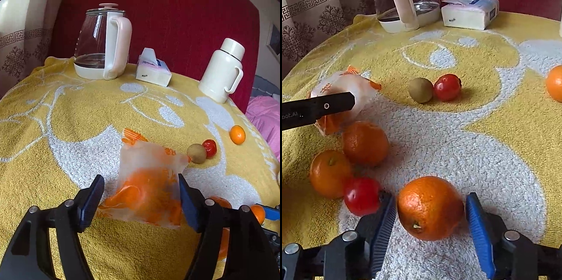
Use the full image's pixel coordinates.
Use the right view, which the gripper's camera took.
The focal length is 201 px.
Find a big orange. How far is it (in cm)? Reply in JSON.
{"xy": [429, 207], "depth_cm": 10.3}
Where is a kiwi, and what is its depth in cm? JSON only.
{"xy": [421, 89], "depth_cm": 20.1}
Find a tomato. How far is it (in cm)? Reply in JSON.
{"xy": [362, 195], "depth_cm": 12.8}
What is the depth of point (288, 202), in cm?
15.3
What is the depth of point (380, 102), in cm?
22.9
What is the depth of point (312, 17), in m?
0.562
